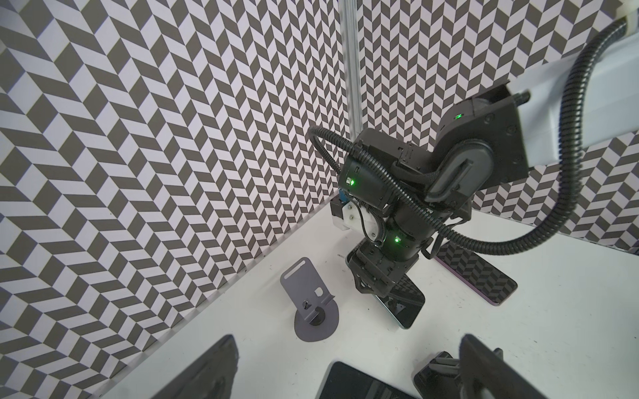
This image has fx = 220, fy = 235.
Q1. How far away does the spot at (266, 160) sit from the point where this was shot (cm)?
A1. It's roughly 52.7 cm from the lens.

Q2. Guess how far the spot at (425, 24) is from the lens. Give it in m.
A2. Roughly 0.502 m.

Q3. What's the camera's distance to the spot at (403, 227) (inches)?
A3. Around 10.3 in.

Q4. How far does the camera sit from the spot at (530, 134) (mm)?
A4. 158 mm or so.

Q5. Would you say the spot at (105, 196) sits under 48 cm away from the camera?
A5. Yes.

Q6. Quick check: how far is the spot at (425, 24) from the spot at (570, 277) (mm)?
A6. Roughly 573 mm.

